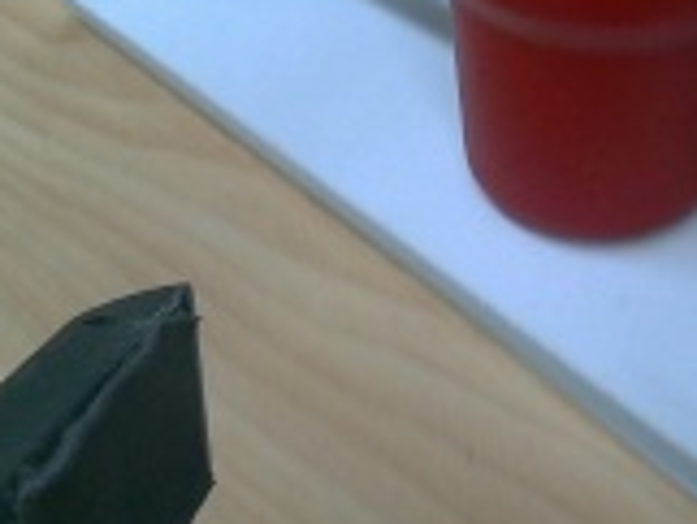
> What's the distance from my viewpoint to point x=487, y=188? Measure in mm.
259mm
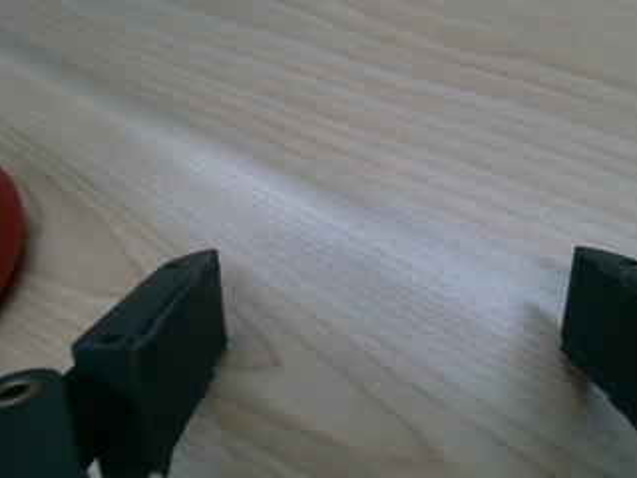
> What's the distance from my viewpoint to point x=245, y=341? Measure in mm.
106mm
